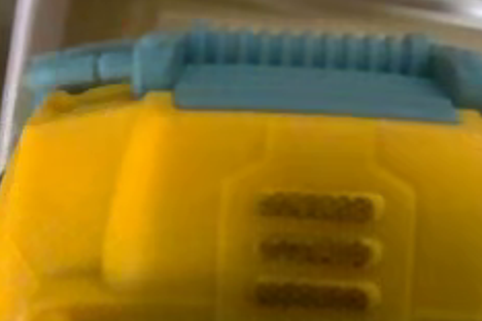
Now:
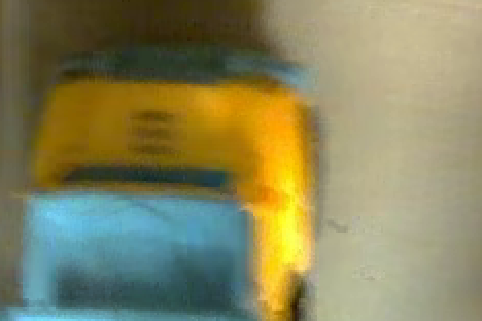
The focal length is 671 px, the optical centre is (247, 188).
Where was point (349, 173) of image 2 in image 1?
hidden
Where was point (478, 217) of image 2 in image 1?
out of view
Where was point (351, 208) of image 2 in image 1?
hidden
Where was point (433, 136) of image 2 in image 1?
hidden
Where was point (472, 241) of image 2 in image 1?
out of view
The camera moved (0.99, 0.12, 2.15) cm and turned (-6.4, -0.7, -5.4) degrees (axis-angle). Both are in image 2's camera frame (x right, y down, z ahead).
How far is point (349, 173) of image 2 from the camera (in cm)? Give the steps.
In image 1: hidden, so can't triangulate
Depth by eye: about 17.3 cm
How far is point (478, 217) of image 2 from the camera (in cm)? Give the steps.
In image 1: out of view, so can't triangulate
Depth by eye: about 17.4 cm
